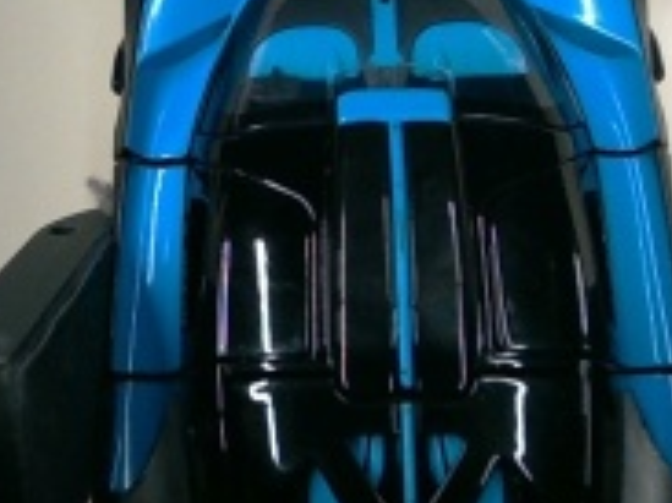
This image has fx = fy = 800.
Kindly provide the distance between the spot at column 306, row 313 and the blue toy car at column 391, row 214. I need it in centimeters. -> 1.2 centimeters
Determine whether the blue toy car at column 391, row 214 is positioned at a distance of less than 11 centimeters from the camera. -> Yes
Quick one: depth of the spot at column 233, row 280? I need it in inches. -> 2.9 inches
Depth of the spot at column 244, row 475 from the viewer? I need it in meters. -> 0.068 meters
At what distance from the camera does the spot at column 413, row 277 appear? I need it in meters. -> 0.071 meters
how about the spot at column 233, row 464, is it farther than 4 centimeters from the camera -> Yes
